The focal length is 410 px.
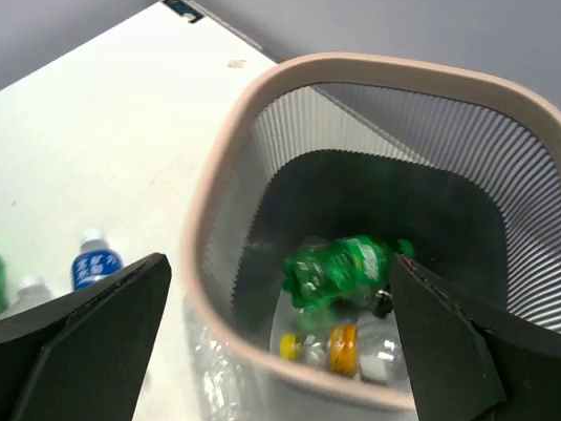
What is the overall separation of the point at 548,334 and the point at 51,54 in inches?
39.08

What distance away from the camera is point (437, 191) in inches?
15.86

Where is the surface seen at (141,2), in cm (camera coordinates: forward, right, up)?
(91.6, -30.5, 45.6)

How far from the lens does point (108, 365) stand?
105mm

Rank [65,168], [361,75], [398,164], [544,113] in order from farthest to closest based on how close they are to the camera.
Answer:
[65,168], [398,164], [361,75], [544,113]

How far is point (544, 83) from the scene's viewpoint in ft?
1.441

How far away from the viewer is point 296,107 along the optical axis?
1.168 feet

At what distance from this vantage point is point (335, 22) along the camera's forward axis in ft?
2.046

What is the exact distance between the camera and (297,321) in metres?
0.511

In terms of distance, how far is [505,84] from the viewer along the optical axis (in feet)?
0.962

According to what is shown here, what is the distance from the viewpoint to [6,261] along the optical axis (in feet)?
1.944

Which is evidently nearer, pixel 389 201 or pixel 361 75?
pixel 361 75

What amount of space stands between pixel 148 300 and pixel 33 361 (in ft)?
0.182

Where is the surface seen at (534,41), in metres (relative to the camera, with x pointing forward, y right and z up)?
(0.421, 0.268, 0.178)

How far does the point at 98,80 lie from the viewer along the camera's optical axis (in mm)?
772

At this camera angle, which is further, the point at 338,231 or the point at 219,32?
the point at 219,32

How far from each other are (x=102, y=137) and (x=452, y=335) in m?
0.713

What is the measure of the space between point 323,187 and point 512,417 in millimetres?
386

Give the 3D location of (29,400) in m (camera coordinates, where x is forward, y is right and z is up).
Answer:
(0.075, -0.045, -0.034)

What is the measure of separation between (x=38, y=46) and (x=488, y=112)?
0.854 metres

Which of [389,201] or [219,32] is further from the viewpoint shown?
[219,32]

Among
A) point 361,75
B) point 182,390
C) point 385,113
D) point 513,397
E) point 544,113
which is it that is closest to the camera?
point 513,397

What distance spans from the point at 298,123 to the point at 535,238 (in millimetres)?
214
